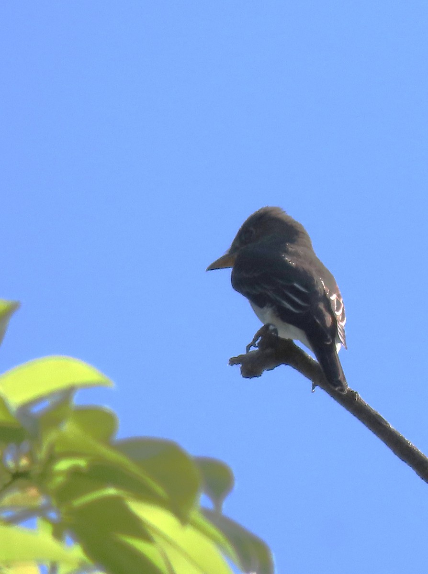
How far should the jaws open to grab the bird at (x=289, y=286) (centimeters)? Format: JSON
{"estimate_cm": 6.2}
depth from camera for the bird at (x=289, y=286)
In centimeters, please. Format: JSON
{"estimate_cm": 84.1}
